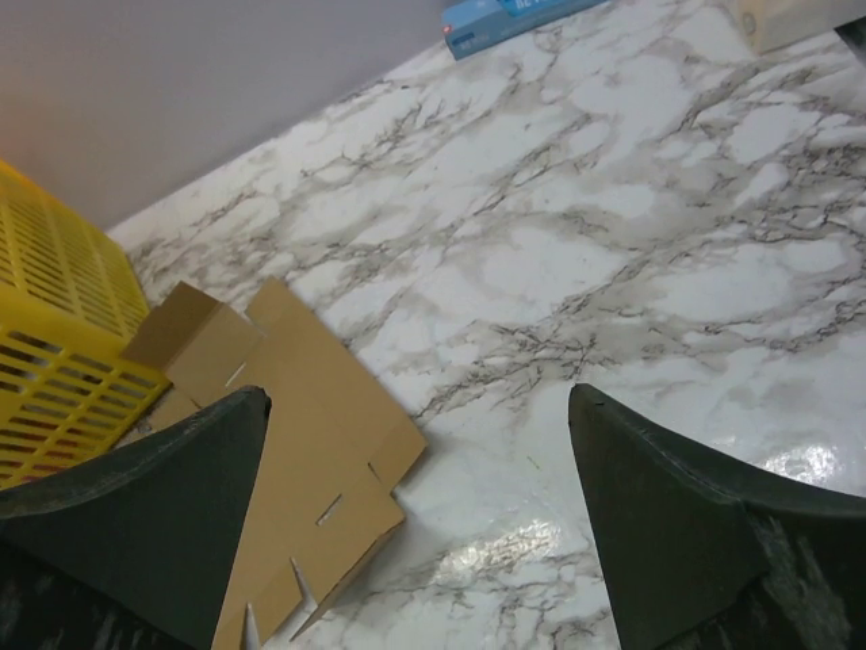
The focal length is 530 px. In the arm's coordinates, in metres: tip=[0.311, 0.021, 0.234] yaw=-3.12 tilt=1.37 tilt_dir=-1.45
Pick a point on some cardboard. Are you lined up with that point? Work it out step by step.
Cardboard: at (341, 443)
Where the gripper would land, going straight down: (583, 506)
Error right in the image ≈ -0.179 m
Error up in the image ≈ 0.060 m
Image right, in the arm's axes = (cos(yaw), sin(yaw)) = (cos(-3.12), sin(-3.12)) = (-1.000, -0.022)
Image up, in the arm's axes = (-sin(yaw), cos(yaw)) = (0.022, -1.000)
Move = error right * image right + error up * image up = -0.179 * (-1.000, -0.022) + 0.060 * (0.022, -1.000) = (0.180, -0.056) m
Target = tip + move = (0.311, 0.021) + (0.180, -0.056) = (0.491, -0.035) m
Length of the move = sqrt(0.180^2 + (-0.056)^2) = 0.189 m
Lined up (within 0.02 m)? 0.189 >= 0.02, so no
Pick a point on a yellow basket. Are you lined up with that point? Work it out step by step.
Yellow basket: at (73, 308)
Where the gripper would land, going straight down: (583, 506)
Error right in the image ≈ -0.369 m
Error up in the image ≈ 0.168 m
Image right, in the arm's axes = (cos(yaw), sin(yaw)) = (cos(-3.12), sin(-3.12)) = (-1.000, -0.022)
Image up, in the arm's axes = (-sin(yaw), cos(yaw)) = (0.022, -1.000)
Move = error right * image right + error up * image up = -0.369 * (-1.000, -0.022) + 0.168 * (0.022, -1.000) = (0.373, -0.160) m
Target = tip + move = (0.311, 0.021) + (0.373, -0.160) = (0.684, -0.139) m
Length of the move = sqrt(0.373^2 + (-0.160)^2) = 0.406 m
Lined up (within 0.02 m)? 0.406 >= 0.02, so no
